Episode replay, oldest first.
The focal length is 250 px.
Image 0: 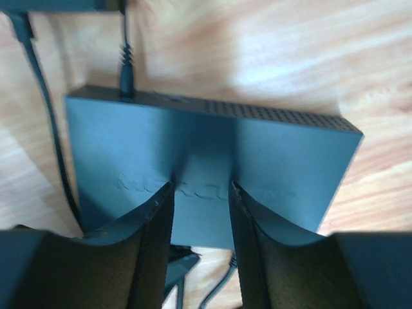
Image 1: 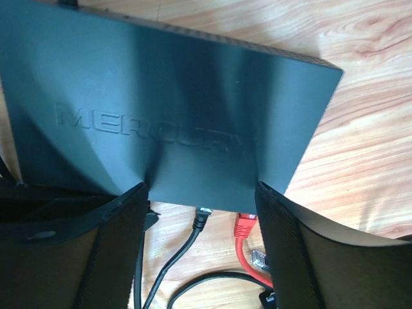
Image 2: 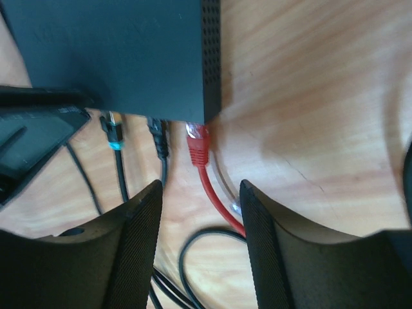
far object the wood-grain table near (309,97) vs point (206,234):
point (206,234)
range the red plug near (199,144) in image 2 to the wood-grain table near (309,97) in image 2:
2.8 inches
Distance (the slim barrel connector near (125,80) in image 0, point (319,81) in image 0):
4.3 inches
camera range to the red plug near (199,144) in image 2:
6.3 inches
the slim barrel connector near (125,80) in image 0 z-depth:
5.3 inches
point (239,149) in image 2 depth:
6.6 inches
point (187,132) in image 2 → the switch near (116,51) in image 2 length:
2.5 inches
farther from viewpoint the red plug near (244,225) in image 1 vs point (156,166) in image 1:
the red plug near (244,225) in image 1
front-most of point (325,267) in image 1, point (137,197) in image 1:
point (325,267) in image 1
